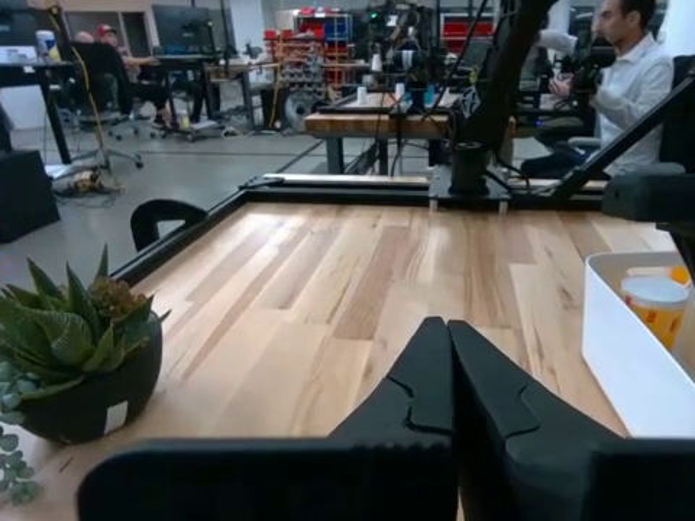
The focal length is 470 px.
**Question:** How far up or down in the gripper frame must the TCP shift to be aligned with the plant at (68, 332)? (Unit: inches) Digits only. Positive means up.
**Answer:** -2.7

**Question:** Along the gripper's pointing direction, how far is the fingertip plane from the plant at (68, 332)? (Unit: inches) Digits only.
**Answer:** 5.2

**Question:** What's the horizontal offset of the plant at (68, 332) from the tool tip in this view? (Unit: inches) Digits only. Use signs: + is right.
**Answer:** -7.8

